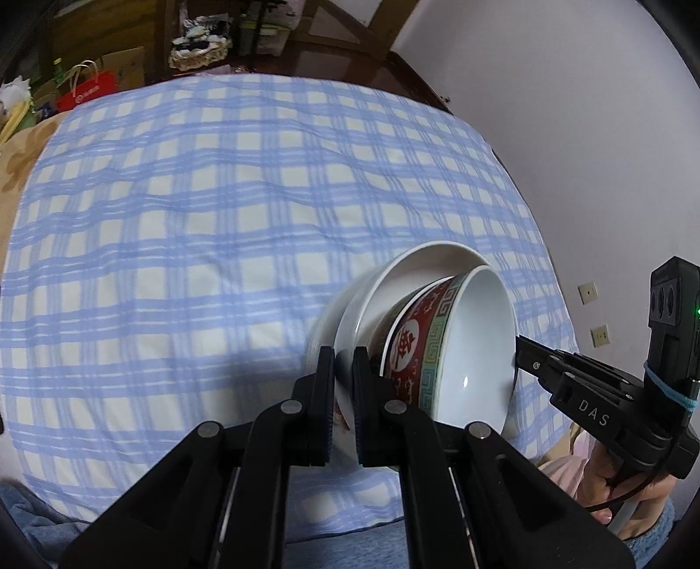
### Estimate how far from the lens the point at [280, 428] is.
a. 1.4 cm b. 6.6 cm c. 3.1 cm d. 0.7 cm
b

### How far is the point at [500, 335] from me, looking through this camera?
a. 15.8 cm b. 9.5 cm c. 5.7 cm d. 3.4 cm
a

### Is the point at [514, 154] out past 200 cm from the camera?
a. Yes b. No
b

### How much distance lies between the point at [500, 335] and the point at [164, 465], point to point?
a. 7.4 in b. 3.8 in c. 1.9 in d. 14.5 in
a

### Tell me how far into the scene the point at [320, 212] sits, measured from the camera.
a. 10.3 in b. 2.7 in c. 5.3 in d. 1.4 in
a

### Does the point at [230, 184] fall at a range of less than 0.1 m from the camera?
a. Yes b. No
b

